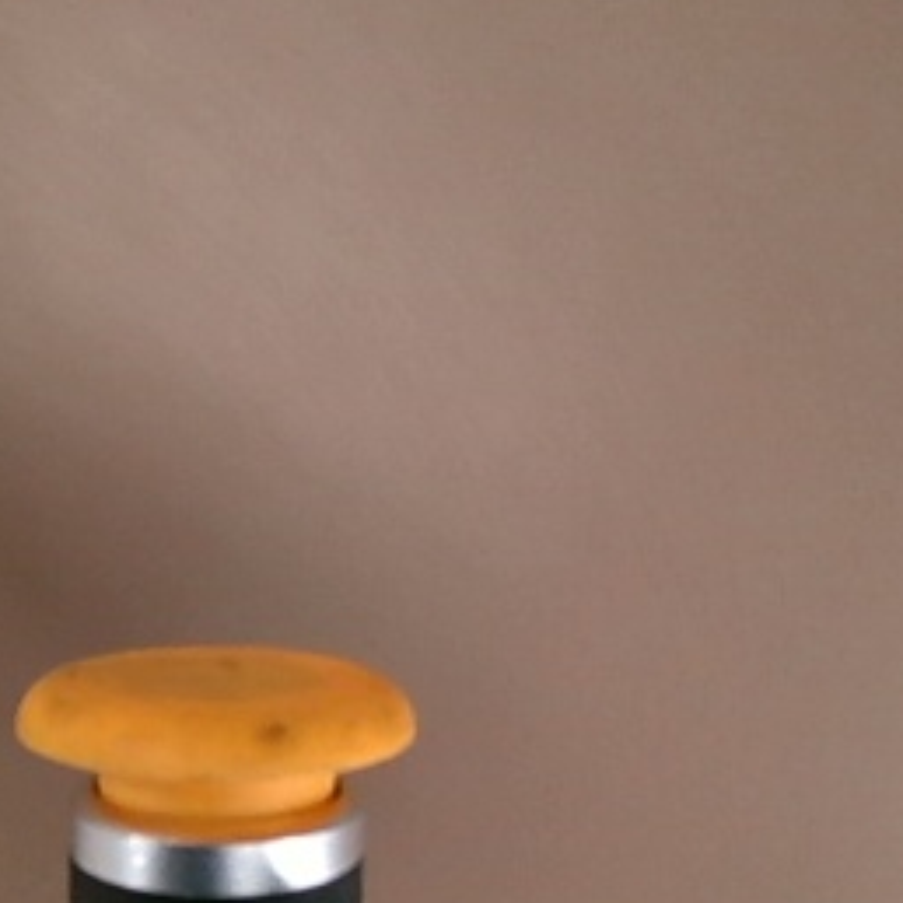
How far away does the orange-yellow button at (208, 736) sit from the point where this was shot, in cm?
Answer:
Relative to the camera, the orange-yellow button at (208, 736) sits at a depth of 13.8 centimeters.
